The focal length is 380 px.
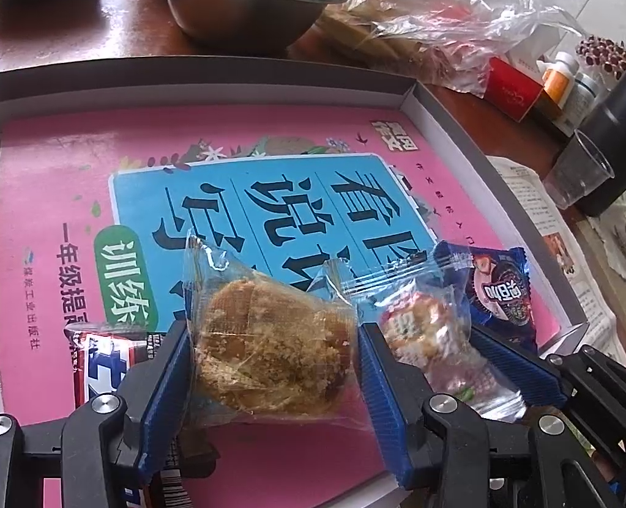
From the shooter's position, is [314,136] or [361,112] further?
[361,112]

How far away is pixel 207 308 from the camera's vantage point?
106 millimetres

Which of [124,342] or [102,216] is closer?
[124,342]

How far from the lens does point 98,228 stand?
0.456 feet

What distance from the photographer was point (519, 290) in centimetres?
18.4

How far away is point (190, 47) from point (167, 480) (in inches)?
11.44

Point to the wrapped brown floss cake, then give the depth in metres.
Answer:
[275,353], 0.103 metres

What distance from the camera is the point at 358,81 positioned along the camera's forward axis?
0.25 m

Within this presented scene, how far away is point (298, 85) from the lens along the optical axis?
0.23 meters

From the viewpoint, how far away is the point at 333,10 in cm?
30.9

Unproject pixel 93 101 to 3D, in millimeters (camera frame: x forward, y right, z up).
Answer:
(166, -117, 82)

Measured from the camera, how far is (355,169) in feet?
0.74

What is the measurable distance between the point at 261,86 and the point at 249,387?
184 millimetres

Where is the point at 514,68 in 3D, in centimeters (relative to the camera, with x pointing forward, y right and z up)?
(39.2, 26.4, 23.1)

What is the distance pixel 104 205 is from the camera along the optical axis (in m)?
0.15

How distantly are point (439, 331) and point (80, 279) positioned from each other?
0.14 metres

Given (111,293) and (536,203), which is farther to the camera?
(536,203)

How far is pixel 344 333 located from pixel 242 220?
0.267ft
